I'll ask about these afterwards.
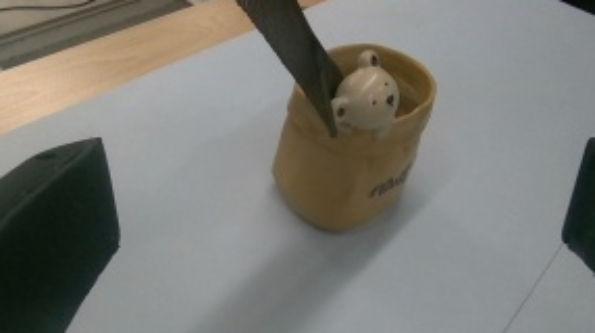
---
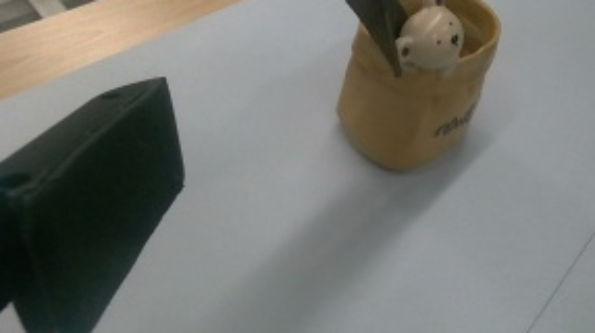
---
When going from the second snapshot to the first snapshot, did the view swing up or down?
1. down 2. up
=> 2
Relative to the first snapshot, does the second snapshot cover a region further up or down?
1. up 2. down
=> 2
